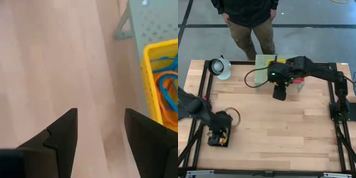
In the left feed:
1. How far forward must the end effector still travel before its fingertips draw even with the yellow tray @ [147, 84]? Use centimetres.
8.9 cm
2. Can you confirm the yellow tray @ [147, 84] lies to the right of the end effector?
yes
